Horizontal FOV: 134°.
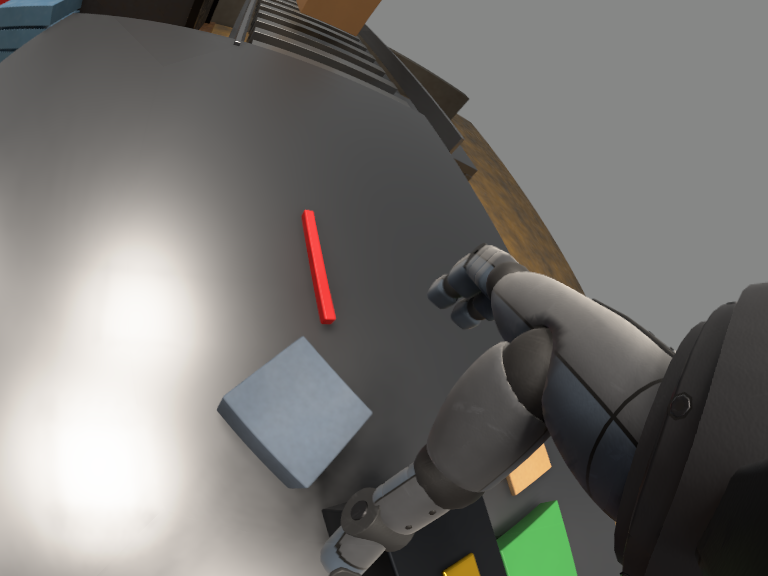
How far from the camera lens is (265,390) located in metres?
0.199

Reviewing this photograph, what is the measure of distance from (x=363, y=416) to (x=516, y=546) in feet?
0.740

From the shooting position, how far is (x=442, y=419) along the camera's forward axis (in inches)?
3.04

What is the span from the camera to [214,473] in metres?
0.180

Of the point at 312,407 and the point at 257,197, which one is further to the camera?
the point at 257,197

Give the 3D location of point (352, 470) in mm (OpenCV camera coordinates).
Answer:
(-26, 149, 239)

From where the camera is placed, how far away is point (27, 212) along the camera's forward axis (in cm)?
16.3

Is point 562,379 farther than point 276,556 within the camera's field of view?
No

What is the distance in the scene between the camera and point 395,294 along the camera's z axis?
386 millimetres

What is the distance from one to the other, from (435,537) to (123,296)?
11.17 inches

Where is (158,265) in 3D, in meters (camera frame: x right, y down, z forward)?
(-0.193, -0.019, 0.234)

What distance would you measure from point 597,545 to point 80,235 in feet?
2.574

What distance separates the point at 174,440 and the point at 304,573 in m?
0.133

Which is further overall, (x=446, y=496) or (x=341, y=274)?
(x=341, y=274)

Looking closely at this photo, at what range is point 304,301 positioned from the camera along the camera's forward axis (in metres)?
0.306

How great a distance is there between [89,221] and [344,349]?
27.4cm

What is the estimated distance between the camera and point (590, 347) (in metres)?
0.053

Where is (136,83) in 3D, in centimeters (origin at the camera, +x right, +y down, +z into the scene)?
(-36.5, -30.1, 31.7)

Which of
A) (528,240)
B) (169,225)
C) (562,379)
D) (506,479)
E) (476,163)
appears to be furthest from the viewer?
(476,163)

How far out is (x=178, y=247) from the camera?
0.834 feet

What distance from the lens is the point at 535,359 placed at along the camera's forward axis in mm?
64

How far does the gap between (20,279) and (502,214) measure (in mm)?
3794

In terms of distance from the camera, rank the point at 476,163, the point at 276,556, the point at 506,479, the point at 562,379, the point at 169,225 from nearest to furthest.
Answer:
1. the point at 562,379
2. the point at 276,556
3. the point at 169,225
4. the point at 506,479
5. the point at 476,163
